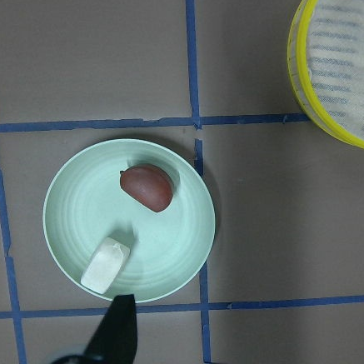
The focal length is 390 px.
how much do we shift the wrist sideways to center the fingers on the plate at pixel (178, 240)
In mm, please.
left 68
Is the gripper going to be short of the plate at pixel (178, 240) even after moving 400 mm in the direction it points? Reply YES or NO.
NO.
